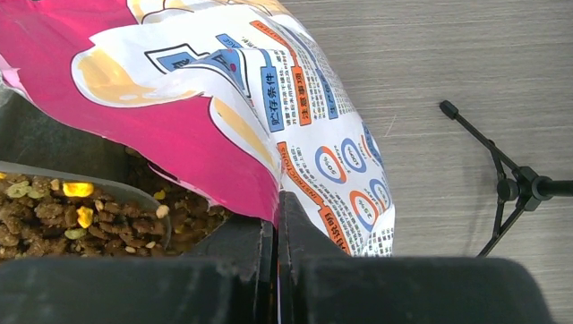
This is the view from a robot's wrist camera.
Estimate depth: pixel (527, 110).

approx. 43.5 cm

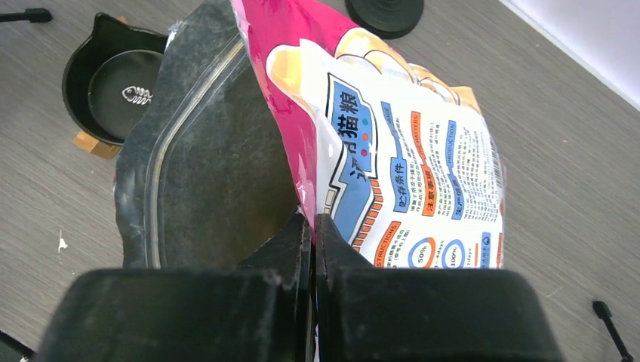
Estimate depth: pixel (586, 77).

approx. 49.1 cm

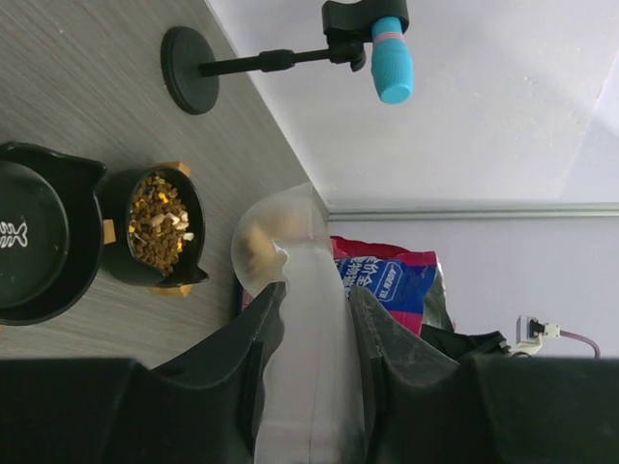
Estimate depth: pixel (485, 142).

approx. 85.7 cm

